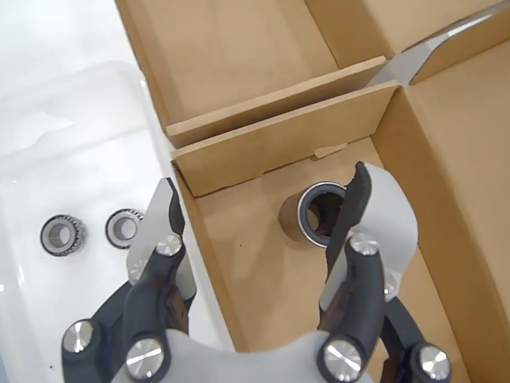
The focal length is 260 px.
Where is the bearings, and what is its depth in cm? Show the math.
Location: (60, 235)
Edge pixels: (40, 235), (85, 235)
Apparent size = 85 − 40 = 45 px
True size ≈ 3.9 cm
Distance = focal length × true size / apparent size = 260 × 3.9 / 45 = 22.5 cm
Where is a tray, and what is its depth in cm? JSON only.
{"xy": [51, 92], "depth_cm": 18.2}
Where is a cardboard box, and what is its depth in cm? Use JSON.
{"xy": [489, 147], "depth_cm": 19.7}
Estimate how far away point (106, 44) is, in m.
0.289
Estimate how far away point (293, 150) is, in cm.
25.0
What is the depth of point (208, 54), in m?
0.290
